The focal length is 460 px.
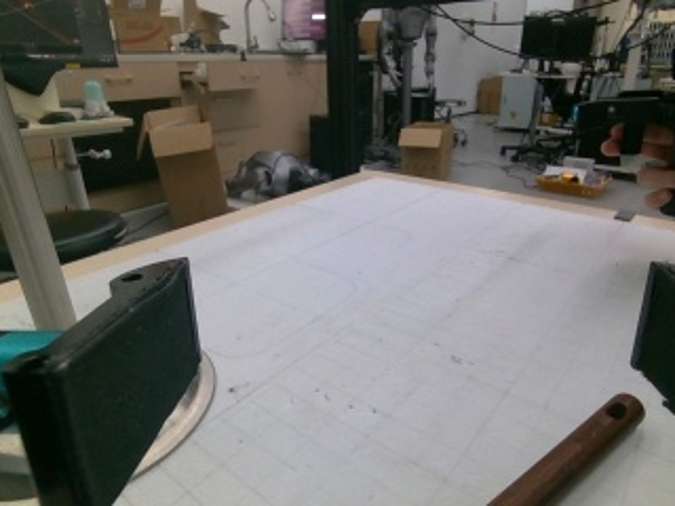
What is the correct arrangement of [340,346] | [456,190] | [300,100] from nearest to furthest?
1. [340,346]
2. [456,190]
3. [300,100]

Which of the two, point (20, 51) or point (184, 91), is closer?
point (20, 51)

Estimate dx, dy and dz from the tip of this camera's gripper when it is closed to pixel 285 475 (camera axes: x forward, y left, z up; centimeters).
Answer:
(11.0, 4.3, -10.1)

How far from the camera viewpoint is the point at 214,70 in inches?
111.91

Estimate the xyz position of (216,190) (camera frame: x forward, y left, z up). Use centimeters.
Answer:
(252.8, 65.4, 33.9)

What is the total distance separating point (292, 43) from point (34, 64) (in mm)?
2299

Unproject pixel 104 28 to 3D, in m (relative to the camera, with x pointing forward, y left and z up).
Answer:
(1.792, 0.888, 0.860)

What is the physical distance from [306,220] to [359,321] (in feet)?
0.863

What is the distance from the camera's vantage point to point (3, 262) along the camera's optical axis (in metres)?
1.082

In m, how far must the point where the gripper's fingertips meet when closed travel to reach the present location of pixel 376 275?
0.325

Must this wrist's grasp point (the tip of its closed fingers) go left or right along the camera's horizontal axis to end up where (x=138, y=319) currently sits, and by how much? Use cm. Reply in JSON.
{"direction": "left", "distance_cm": 4.7}

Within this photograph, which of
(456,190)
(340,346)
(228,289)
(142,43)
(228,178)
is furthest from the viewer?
(228,178)

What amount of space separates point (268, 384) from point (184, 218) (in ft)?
7.920

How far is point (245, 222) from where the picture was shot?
23.38 inches

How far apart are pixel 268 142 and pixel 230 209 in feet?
2.777

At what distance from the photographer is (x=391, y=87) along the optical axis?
167.63 inches

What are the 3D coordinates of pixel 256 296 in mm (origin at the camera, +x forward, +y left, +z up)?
(402, 70, -37)

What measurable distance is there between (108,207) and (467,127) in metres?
4.019

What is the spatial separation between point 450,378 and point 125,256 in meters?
0.374

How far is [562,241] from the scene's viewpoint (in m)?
0.513

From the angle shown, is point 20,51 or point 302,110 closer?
point 20,51

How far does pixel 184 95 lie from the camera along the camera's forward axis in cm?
278.8

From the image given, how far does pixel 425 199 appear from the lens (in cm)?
67.6

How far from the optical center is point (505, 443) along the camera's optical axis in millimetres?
233

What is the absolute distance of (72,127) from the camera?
1.463 meters

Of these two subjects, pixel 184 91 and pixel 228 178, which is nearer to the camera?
pixel 184 91

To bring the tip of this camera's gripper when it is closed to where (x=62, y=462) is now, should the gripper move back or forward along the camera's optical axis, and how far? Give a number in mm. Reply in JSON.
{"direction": "back", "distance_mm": 58}
